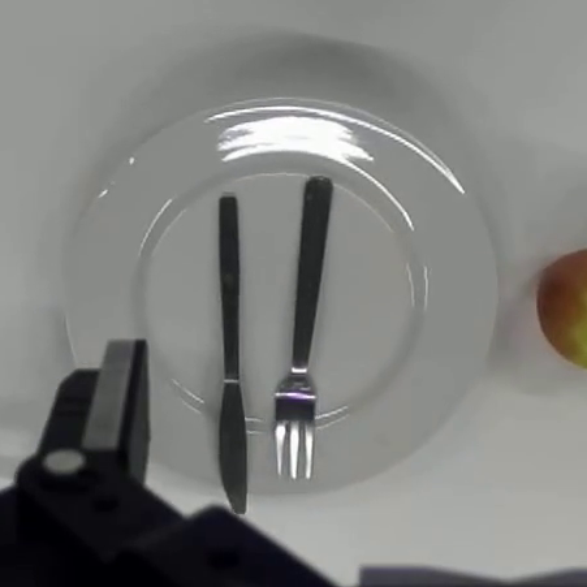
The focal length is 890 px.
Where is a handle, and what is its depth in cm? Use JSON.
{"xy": [319, 188], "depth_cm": 51.3}
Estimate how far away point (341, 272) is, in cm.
52.9
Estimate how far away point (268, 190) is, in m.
0.516
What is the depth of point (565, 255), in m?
0.532
